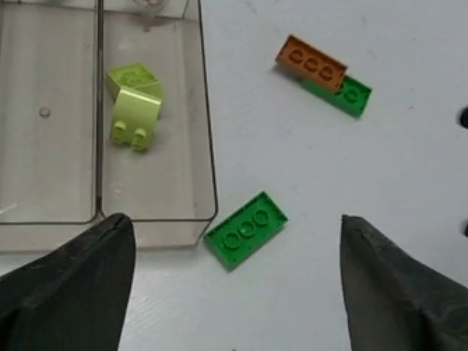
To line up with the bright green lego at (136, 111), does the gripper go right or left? Left.
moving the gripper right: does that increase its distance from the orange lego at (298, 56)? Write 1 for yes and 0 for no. 0
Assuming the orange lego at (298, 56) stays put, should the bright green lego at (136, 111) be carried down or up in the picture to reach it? Up.
